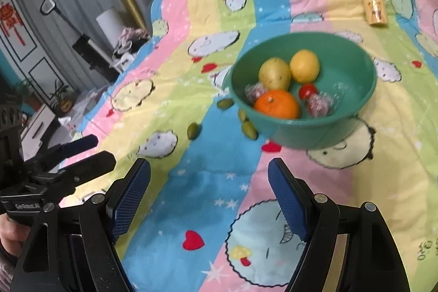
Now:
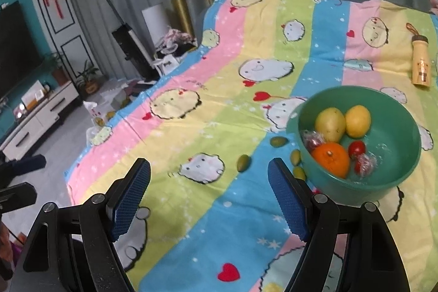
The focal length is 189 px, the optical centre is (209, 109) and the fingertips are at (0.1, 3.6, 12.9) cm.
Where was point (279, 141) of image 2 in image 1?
[225, 102]
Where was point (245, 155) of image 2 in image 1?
[194, 122]
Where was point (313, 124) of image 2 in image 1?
[257, 79]
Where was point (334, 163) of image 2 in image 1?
[278, 107]
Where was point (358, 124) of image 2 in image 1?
[304, 68]
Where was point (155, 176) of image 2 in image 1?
[119, 162]
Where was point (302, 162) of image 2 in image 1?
[247, 117]
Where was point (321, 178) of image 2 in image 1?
[270, 127]
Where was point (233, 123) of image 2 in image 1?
[183, 97]
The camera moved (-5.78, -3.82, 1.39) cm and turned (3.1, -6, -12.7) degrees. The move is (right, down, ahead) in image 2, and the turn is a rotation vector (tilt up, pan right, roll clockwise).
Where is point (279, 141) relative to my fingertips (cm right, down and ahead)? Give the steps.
Match in image 1: (225, 102)
Lens distortion: too large to triangulate
Estimated depth ~ 30.4 cm
Right of the camera ~ 11.8 cm
Down from the camera ~ 5.3 cm
Offset = (right, down, depth) - fingertips = (11.8, 5.3, 30.4) - (0.1, 3.6, 12.9) = (11.7, 1.7, 17.5) cm
Is that point where the fingertips would close? no
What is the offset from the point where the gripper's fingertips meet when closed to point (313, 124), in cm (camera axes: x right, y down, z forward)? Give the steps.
Match in image 1: (257, 79)
Lens distortion: too large to triangulate
Estimated depth ~ 28.7 cm
Right of the camera ~ 17.7 cm
Down from the camera ~ 2.6 cm
Offset = (right, down, depth) - fingertips = (17.7, 2.6, 28.7) - (0.1, 3.6, 12.9) = (17.6, -1.0, 15.8) cm
Is that point where the fingertips would close? no
